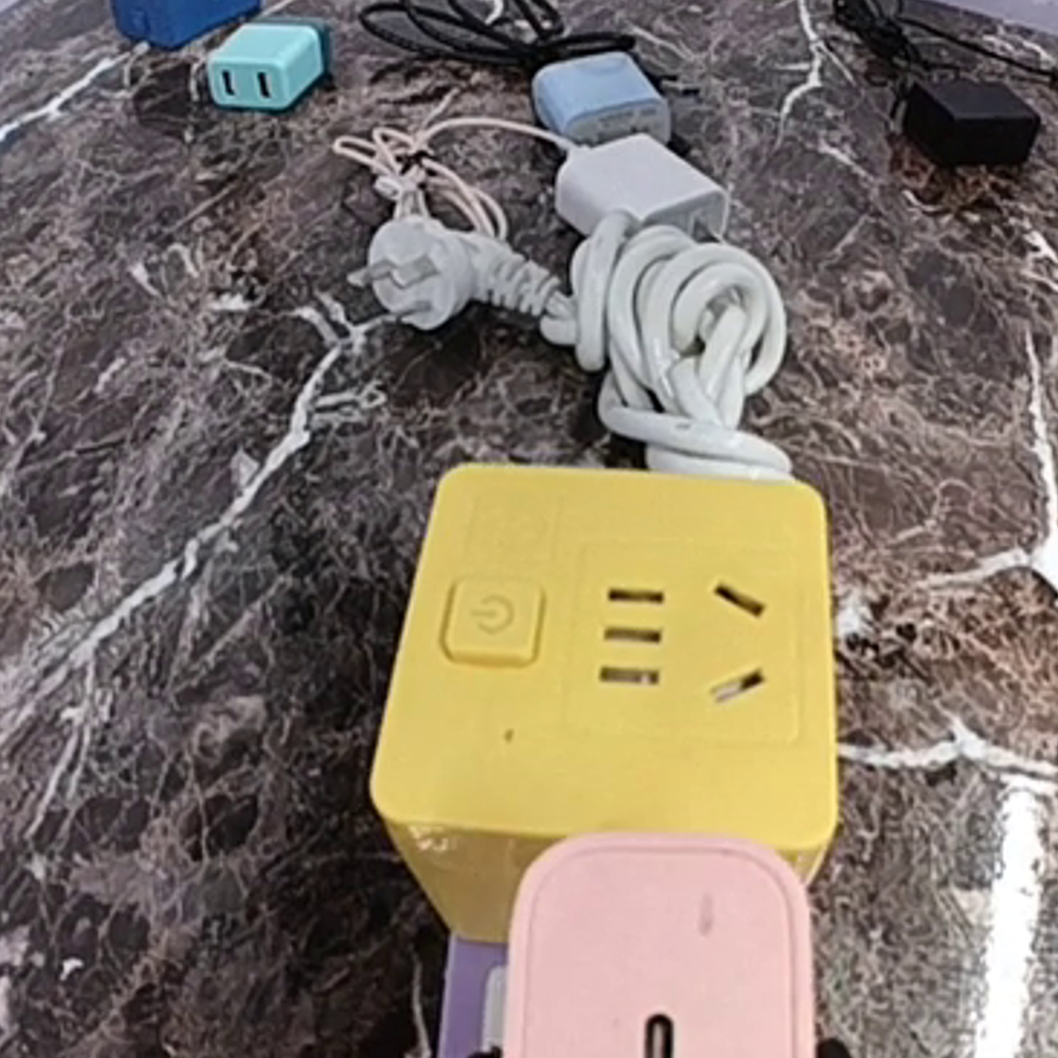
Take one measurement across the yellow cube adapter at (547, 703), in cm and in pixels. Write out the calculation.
Real size ~ 5.8 cm
Edge pixels: (388, 703), (833, 703)
Apparent size = 833 - 388 = 445 px
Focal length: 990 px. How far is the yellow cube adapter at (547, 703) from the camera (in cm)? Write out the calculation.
Distance = focal length * real size / apparent size = 990 * 5.8 / 445 = 12.9 cm
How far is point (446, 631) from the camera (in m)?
0.132
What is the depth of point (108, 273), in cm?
30.8
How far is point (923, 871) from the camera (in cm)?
20.9
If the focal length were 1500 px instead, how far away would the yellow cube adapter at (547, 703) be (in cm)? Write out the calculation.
Distance = focal length * real size / apparent size = 1500 * 5.8 / 445 = 19.6 cm
